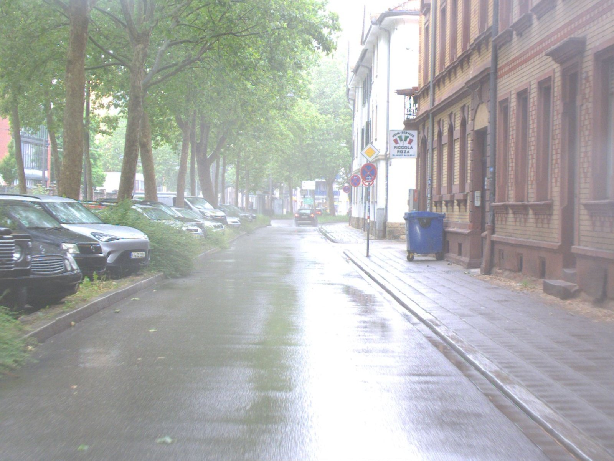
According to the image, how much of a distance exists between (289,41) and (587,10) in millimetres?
24154

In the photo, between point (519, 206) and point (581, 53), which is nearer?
point (581, 53)

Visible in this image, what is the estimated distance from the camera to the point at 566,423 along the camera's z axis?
932 centimetres

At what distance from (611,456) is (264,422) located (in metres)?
2.59

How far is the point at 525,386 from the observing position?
11226mm

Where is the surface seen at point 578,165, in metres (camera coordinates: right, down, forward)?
(4.25, -1.01, 20.61)

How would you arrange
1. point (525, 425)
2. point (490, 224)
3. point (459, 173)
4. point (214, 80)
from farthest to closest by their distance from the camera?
point (214, 80) → point (459, 173) → point (490, 224) → point (525, 425)

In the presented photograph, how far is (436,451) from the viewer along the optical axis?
28.0 feet

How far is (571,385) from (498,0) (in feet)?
59.9

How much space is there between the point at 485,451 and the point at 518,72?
18.5 m

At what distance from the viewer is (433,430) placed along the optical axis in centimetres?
918

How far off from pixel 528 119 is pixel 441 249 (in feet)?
34.6

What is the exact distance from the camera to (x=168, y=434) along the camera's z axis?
29.7 ft

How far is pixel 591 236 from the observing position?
19.3m

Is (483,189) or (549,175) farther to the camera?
(483,189)

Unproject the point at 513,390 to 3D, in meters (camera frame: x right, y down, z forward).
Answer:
(1.73, 1.33, 11.00)

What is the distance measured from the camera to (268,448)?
8.55 metres

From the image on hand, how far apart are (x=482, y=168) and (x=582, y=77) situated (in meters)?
10.3

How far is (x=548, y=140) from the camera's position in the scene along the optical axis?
22.8 m

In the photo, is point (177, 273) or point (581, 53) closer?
point (581, 53)

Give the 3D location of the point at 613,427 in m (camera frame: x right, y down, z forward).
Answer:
(2.13, 1.36, 9.15)

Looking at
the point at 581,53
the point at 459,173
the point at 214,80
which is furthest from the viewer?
the point at 214,80

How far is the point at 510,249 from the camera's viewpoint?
26.8 m
